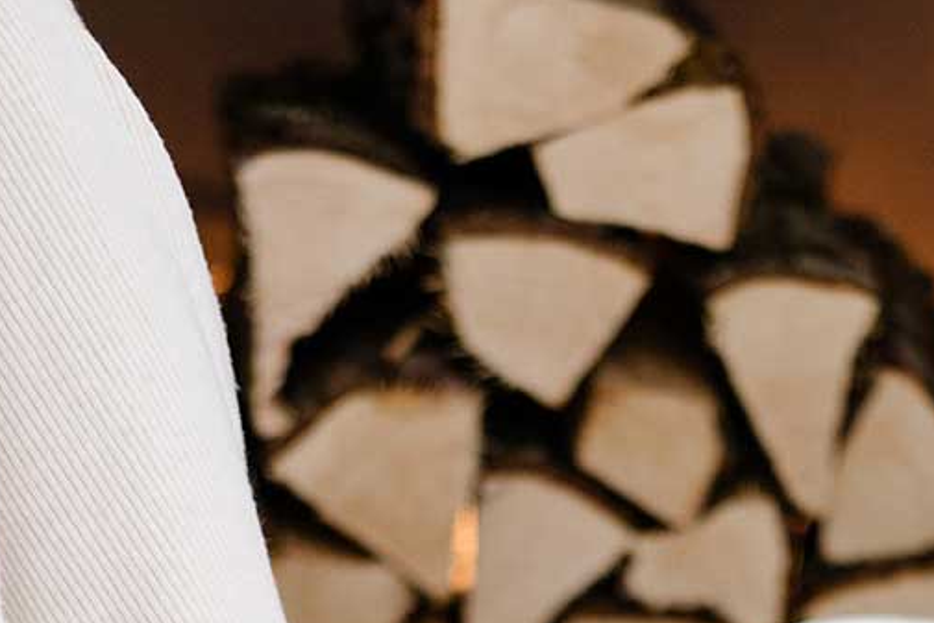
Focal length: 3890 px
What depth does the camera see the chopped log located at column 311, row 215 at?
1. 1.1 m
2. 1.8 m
2.
